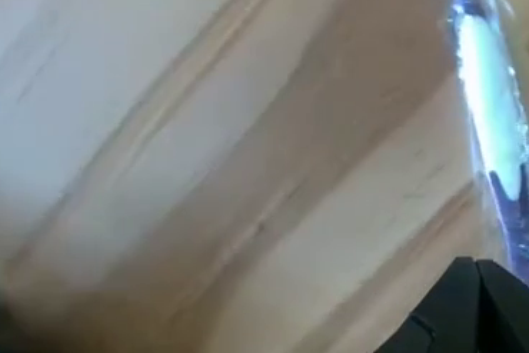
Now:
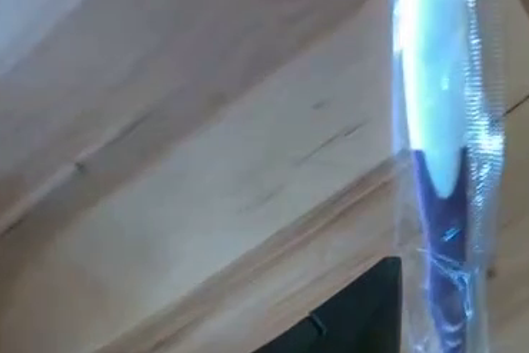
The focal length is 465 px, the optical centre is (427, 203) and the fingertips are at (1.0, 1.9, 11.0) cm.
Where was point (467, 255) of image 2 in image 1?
out of view
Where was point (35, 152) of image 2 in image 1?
[230, 220]
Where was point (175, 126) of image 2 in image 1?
[321, 186]
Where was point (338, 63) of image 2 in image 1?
[425, 127]
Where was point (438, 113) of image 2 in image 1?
[498, 146]
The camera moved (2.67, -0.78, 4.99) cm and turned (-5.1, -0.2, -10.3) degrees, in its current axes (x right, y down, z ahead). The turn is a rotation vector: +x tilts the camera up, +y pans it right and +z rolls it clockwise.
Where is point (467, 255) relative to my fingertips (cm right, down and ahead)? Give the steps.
Same point in image 1: out of view, so can't triangulate
Depth ~ 12.2 cm
Right of the camera = (x - centre x) * depth / focal length = (467 - 427) * 12.2 / 465 = 1.0 cm
Down from the camera = (y - centre y) * depth / focal length = (255 - 203) * 12.2 / 465 = 1.4 cm
From the fingertips = (right, down, depth) - fingertips = (1.0, 1.4, 12.2) - (1.0, 1.9, 11.0) = (0.0, -0.5, 1.2) cm
Between the fingers? maybe
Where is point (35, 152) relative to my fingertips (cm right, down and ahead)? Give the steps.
Same point in image 1: (230, 220)
Lens distortion: small
With the camera's turn undone = (230, 220) rotated by (5.1, 0.2, 10.3) degrees = (235, 143)
Disparity in x = 235 - 35 = 200 px
Pixels from centre = 235 - 427 = -192 px
Depth = (focal length * move right - pixels from centre * move ahead) / disparity = (465 * 2.67 - (-192) * 4.99) / 200 = (1241.55 - (-958.08)) / 200 = 2199.63 / 200 = 11.0 cm
Right of the camera = (x - centre x) * depth / focal length = (35 - 427) * 11.0 / 465 = -9.3 cm
Down from the camera = (y - centre y) * depth / focal length = (152 - 203) * 11.0 / 465 = -1.2 cm
From the fingertips = (right, down, depth) - fingertips = (-9.3, -1.2, 11.0) - (1.0, 1.9, 11.0) = (-10.3, -3.1, 0.0) cm
Between the fingers? no
